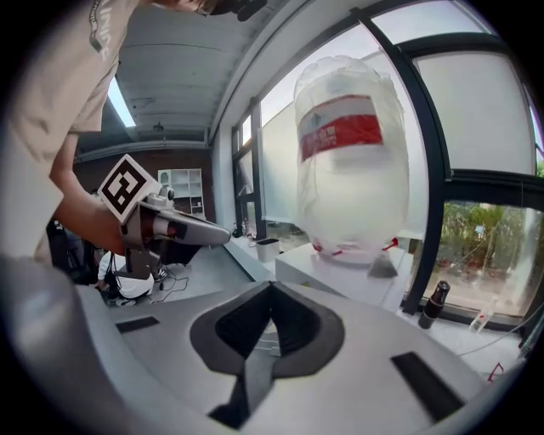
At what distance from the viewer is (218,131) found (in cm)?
225.9

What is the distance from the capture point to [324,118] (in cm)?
18.7

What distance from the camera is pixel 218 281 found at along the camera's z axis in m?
1.534

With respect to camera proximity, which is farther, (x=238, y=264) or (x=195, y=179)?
(x=195, y=179)

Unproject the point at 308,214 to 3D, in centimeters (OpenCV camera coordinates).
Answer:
(6.3, -0.7, 23.9)

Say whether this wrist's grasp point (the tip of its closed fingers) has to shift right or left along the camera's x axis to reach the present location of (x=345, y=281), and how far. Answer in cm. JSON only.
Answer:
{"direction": "right", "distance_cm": 13.3}

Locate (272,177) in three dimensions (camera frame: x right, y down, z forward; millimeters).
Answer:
(-29, -504, 1519)

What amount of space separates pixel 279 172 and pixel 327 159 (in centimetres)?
126.9

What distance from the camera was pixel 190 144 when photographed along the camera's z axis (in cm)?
244.7

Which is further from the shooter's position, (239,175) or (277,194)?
(239,175)

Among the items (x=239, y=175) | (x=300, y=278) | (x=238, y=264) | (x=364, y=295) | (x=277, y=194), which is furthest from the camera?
(x=239, y=175)

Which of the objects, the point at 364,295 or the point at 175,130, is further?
the point at 175,130

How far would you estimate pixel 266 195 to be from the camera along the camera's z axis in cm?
168.6

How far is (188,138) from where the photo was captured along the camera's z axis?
2490 millimetres

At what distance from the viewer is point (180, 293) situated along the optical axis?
47.31 inches

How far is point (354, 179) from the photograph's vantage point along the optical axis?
0.185 m

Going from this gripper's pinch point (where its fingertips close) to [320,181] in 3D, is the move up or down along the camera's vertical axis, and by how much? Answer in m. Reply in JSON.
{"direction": "up", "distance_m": 0.118}

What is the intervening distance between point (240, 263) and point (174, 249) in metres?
1.821

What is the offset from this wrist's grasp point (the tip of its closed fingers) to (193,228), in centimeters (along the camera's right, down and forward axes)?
(-10.0, -3.9, 4.5)

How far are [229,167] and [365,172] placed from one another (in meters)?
2.596

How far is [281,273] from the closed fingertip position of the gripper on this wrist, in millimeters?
237

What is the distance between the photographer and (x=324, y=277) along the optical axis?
8.78 inches

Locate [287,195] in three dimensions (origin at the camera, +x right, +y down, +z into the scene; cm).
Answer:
(13.7, -23.9, 133.8)

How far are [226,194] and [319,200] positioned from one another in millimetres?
2426

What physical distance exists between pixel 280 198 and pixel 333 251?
48.21 inches

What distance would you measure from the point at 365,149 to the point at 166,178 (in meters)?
3.421

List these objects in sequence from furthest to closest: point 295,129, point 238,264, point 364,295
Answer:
point 238,264, point 295,129, point 364,295
